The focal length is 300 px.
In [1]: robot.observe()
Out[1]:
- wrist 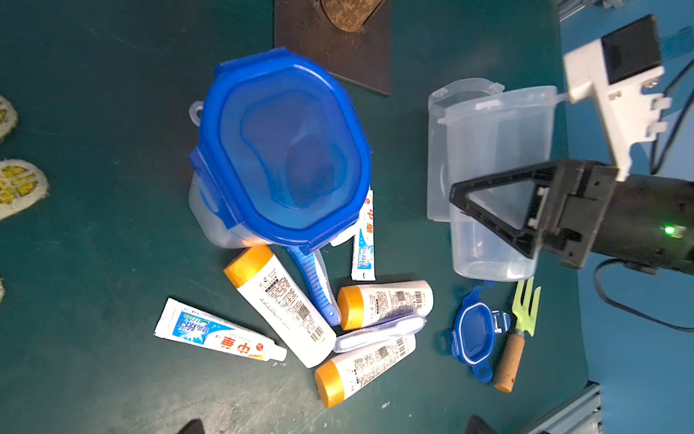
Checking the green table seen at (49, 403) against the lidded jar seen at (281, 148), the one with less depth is the lidded jar.
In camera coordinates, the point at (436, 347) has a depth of 38.2cm.
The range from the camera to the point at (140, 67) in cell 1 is 24.1cm.
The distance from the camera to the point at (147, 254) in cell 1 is 22.6cm.
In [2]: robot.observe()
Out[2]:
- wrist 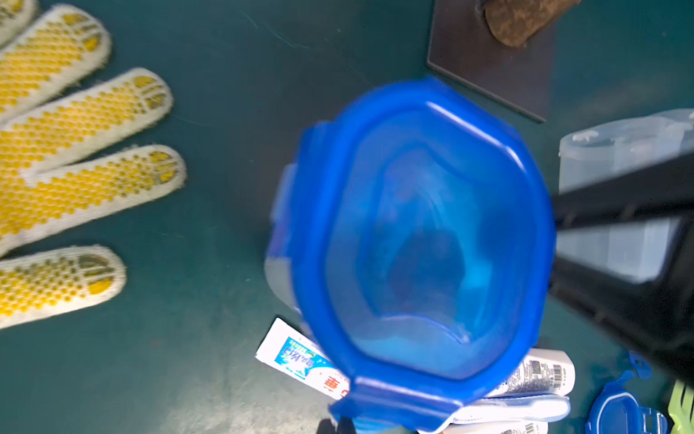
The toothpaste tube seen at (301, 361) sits 20.1cm from the camera.
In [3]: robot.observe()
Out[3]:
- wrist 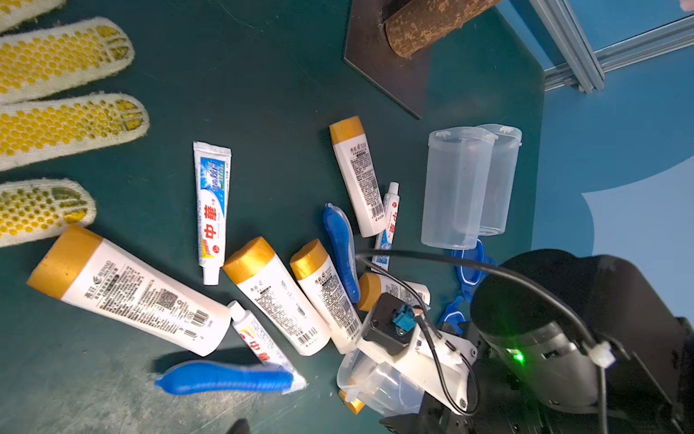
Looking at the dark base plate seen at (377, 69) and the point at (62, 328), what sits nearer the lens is the point at (62, 328).
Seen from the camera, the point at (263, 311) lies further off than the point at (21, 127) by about 9.5cm.
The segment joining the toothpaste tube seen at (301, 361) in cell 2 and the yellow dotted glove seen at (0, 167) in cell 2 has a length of 19.7cm.
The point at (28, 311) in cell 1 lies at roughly 18.6cm from the camera.
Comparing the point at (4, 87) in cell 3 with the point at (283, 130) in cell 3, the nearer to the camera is the point at (4, 87) in cell 3.
